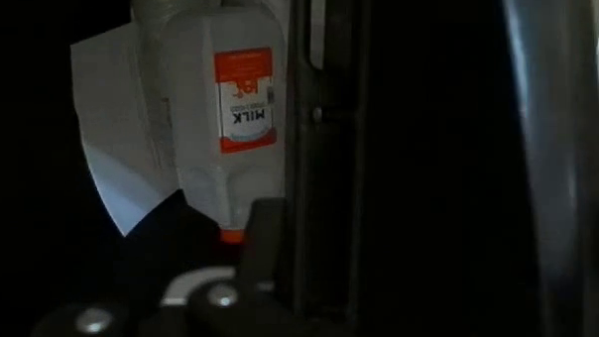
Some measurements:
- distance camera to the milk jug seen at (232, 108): 0.71 m
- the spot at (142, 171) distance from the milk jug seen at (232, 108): 0.18 m
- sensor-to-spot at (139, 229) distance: 0.83 m
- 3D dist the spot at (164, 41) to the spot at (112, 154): 0.14 m
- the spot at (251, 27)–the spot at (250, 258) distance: 0.60 m
